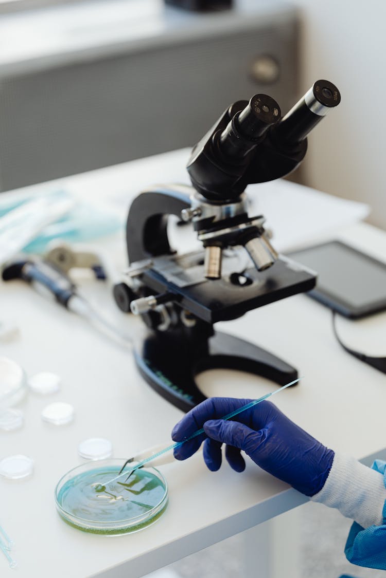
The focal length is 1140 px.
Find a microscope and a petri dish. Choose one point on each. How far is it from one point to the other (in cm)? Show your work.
Microscope: at (223, 250), depth ≈ 106.0 cm
Petri dish: at (110, 498), depth ≈ 94.7 cm
Gap across the image ≈ 23.1 cm
Depth gap = 106.0 − 94.7 = 11.3 cm
Total distance = √(gap across the image² + depth gap²) = √(23.1² + 11.3²) = 25.7 cm
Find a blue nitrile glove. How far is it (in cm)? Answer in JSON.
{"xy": [255, 442], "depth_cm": 94.9}
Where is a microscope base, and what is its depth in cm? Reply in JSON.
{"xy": [193, 360], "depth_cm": 111.8}
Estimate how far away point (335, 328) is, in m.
1.198
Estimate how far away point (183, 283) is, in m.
1.064
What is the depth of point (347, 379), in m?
1.107
